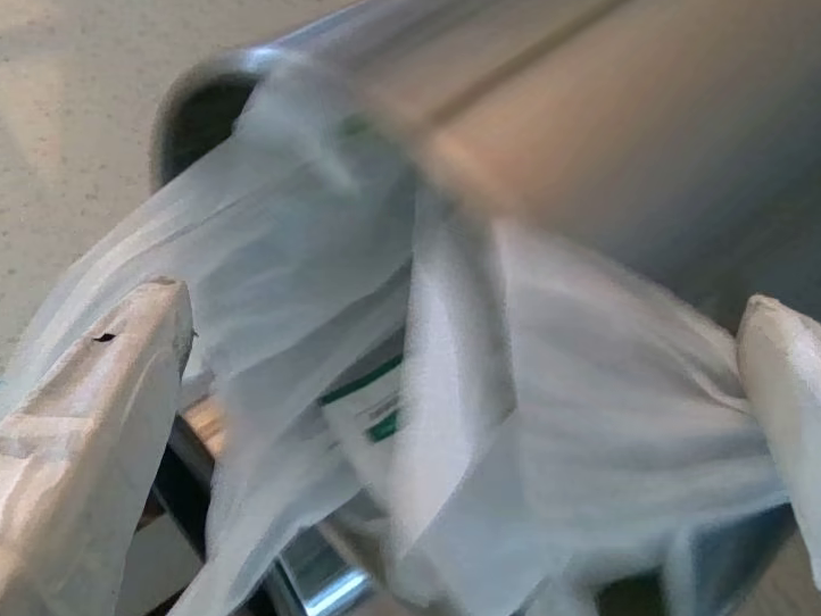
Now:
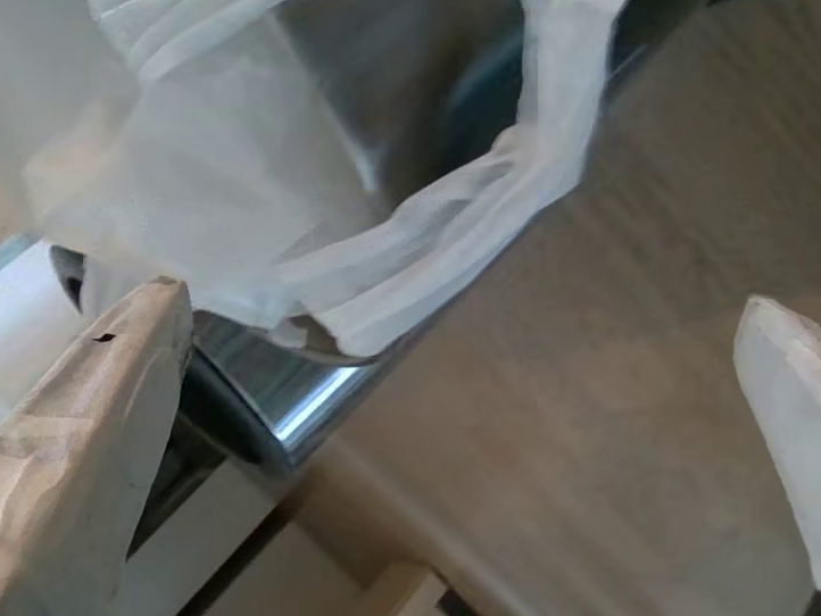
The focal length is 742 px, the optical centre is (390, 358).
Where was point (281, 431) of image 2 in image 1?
[311, 608]
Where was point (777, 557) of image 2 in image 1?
out of view
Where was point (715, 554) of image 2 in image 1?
out of view
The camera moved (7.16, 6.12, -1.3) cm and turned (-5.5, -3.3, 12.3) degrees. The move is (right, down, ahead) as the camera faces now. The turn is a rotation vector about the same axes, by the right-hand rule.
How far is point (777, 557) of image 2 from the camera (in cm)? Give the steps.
Same point in image 1: out of view, so can't triangulate
Depth: about 78.9 cm
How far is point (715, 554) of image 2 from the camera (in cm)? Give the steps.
Same point in image 1: out of view, so can't triangulate
Depth: about 87.0 cm
